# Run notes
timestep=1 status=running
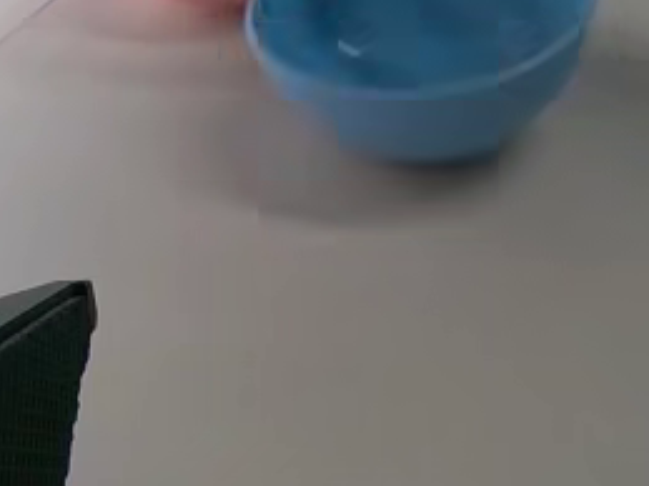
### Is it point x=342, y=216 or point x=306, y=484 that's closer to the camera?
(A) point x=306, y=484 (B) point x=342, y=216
A

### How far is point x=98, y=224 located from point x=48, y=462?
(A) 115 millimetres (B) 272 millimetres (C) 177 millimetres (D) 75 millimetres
B

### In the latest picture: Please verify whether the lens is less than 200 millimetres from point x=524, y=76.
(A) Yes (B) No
B

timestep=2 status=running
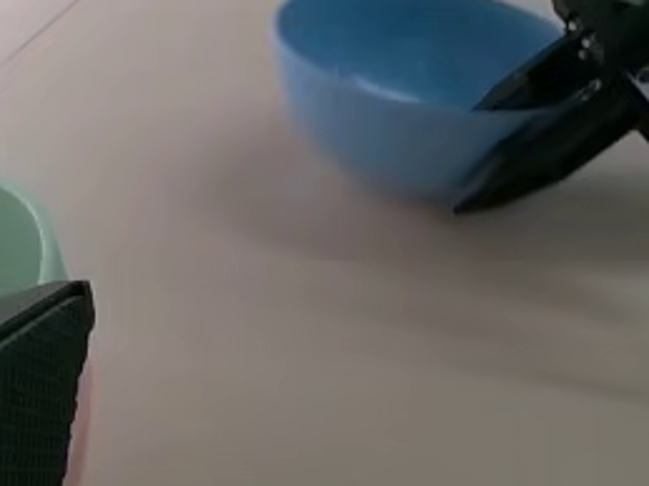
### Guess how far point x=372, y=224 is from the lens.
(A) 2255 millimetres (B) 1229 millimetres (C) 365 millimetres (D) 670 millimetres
C

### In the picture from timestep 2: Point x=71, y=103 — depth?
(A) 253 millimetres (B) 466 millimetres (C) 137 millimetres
B

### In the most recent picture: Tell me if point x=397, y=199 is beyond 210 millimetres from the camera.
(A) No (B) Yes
B

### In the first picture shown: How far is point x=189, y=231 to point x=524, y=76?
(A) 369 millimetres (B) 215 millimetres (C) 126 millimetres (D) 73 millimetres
C

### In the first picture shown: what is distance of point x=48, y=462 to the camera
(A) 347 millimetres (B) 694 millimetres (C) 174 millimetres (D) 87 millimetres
D

